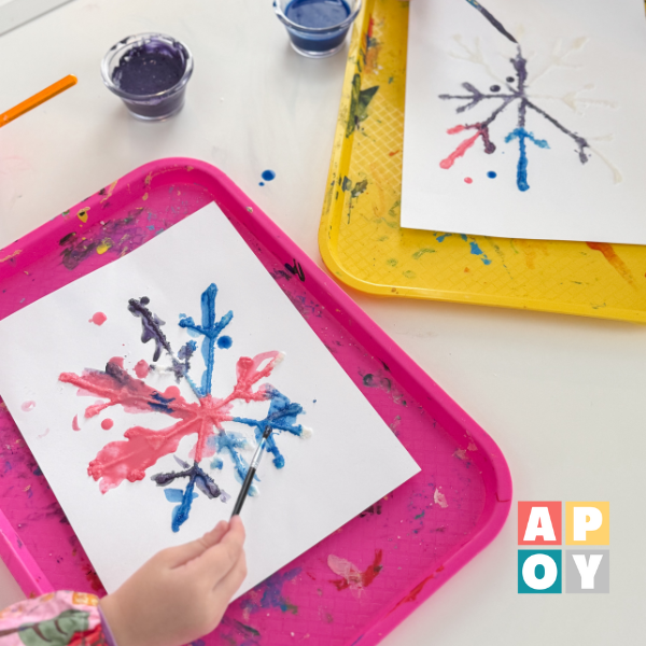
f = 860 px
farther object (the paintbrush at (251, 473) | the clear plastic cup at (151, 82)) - the clear plastic cup
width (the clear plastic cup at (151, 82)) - 76 mm
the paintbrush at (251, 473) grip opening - 6 mm
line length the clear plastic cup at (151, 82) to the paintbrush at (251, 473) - 343 mm
